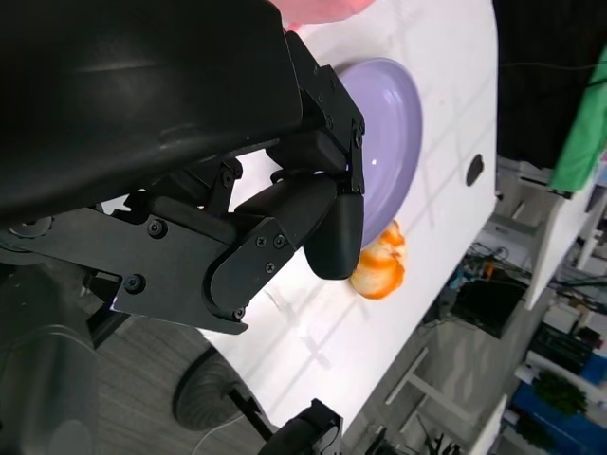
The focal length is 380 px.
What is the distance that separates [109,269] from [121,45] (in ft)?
0.146

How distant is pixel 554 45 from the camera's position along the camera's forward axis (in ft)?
2.436

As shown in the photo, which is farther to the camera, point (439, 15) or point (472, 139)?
point (472, 139)

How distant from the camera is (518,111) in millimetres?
898

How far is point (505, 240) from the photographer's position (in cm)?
253.2

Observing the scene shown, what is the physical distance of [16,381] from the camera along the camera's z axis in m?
0.378

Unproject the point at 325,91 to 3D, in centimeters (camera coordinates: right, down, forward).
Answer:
(0.5, -4.3, 11.8)

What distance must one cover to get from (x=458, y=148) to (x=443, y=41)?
0.191 metres

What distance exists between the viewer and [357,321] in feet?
1.838

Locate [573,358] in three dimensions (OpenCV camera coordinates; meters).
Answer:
(3.530, 1.753, 4.964)

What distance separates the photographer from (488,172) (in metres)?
0.741

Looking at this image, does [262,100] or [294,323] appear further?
[294,323]

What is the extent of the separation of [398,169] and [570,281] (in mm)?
2623

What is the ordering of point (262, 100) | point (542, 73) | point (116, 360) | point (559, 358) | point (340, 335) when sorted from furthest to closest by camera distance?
point (559, 358) > point (116, 360) > point (542, 73) > point (340, 335) > point (262, 100)

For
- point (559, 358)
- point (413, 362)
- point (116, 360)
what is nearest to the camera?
point (116, 360)

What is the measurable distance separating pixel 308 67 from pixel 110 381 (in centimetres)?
124.9

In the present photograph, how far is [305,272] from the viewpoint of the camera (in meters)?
0.425

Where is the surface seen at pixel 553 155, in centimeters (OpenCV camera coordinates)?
(60.8, -17.9, 92.6)

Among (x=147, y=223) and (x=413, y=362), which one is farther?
(x=413, y=362)

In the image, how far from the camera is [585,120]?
810 millimetres

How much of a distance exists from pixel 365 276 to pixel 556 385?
19.502 ft

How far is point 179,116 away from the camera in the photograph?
6.3 cm

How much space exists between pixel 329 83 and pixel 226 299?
0.074 m
